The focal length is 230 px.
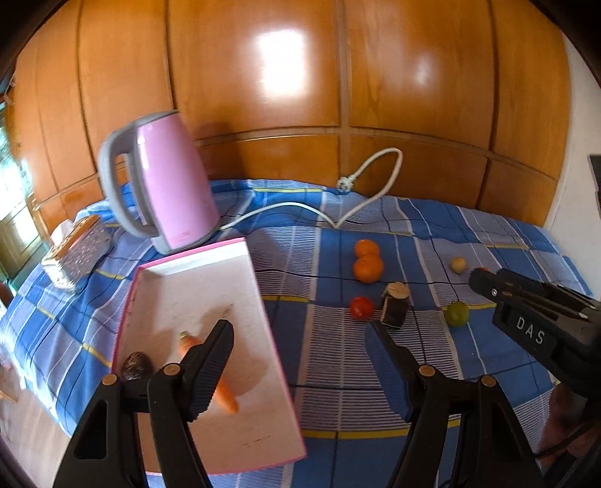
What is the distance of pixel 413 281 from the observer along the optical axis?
304 mm

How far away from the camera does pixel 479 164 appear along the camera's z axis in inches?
15.96

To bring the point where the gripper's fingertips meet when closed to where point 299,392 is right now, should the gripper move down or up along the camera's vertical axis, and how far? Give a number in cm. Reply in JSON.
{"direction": "down", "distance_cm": 8.8}

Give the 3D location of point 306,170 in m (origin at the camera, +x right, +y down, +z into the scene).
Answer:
(0.018, -0.205, 0.491)

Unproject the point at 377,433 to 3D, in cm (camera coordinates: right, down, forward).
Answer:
(7.0, 15.2, 15.4)

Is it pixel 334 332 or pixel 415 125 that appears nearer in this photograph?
pixel 334 332

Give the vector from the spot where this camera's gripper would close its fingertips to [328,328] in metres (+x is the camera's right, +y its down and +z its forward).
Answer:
(0.033, 0.040, 0.119)

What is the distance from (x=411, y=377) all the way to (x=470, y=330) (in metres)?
0.244

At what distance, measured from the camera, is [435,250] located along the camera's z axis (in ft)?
1.153

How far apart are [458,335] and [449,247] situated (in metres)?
0.189

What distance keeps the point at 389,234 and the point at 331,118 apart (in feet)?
0.887

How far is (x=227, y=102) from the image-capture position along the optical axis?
39.9 centimetres

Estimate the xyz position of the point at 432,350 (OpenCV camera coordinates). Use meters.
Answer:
(0.151, 0.100, 0.215)

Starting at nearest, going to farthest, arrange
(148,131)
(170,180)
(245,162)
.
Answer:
(148,131) < (170,180) < (245,162)

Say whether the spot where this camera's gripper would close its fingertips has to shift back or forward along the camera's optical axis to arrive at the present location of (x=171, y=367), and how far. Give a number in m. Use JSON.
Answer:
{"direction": "back", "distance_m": 0.060}

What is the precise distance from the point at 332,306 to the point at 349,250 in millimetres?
114

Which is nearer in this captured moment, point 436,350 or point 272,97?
point 436,350

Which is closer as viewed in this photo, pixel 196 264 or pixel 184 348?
pixel 184 348

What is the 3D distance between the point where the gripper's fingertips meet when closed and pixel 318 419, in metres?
0.114

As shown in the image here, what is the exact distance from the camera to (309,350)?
22.8 cm

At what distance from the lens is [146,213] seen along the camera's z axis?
1.004 ft

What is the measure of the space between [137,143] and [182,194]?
11.6 cm

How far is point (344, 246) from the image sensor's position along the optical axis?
1.184ft

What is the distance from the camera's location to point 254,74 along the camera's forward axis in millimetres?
356

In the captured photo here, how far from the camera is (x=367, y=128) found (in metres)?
0.420

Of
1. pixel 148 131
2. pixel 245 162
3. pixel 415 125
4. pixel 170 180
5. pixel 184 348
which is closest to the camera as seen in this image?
pixel 184 348

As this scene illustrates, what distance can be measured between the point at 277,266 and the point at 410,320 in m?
0.195
